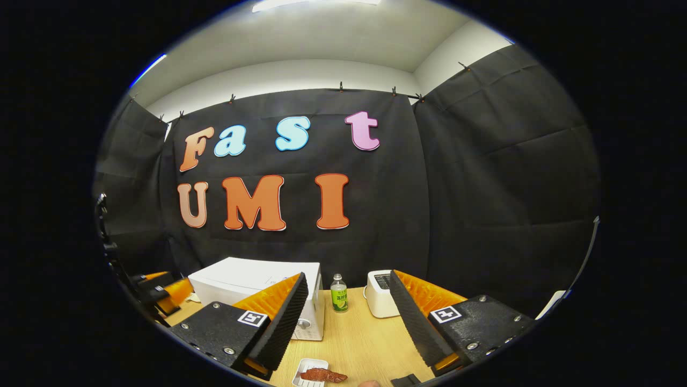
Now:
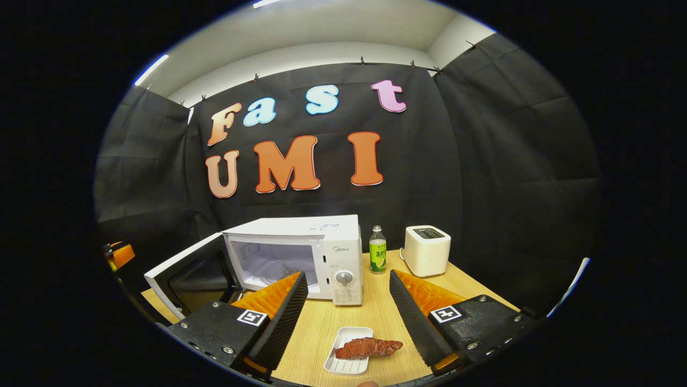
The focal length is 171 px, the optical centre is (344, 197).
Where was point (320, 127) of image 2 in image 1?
[288, 165]
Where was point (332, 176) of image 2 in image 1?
[298, 218]
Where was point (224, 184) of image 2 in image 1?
[195, 214]
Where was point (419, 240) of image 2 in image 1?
[377, 289]
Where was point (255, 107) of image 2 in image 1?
[227, 135]
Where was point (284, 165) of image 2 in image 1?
[250, 205]
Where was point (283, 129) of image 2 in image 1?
[252, 165]
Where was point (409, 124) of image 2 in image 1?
[380, 163]
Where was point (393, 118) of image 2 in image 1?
[364, 157]
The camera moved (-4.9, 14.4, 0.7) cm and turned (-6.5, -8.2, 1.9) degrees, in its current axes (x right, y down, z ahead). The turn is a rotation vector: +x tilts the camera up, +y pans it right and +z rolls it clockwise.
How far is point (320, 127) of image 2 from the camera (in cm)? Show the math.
In image 1: (288, 165)
Lens distortion: too large to triangulate
Estimated depth ≈ 81.5 cm
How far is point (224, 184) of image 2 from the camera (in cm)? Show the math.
In image 1: (195, 214)
Lens distortion: too large to triangulate
Estimated depth ≈ 83.6 cm
